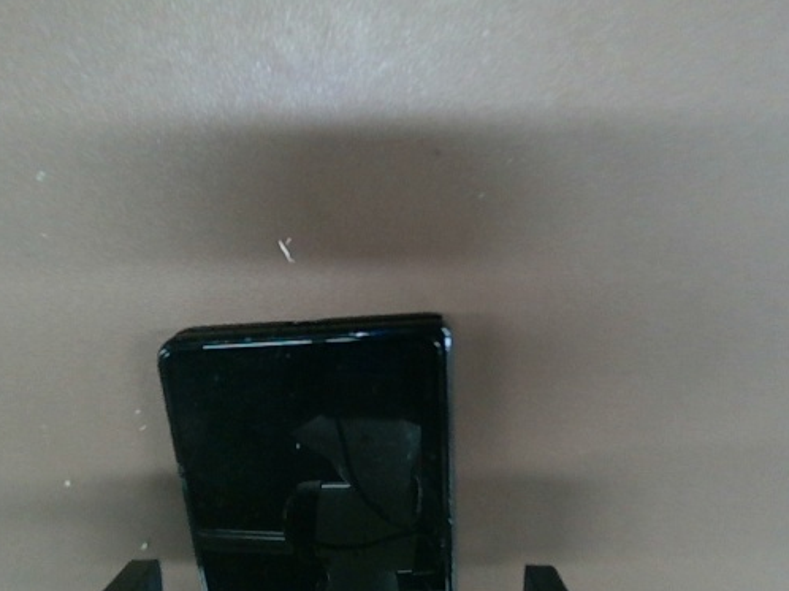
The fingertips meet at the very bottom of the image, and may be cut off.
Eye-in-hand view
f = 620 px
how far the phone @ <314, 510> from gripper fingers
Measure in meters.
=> The gap between the jaw tips and the phone @ <314, 510> is about 0.023 m.
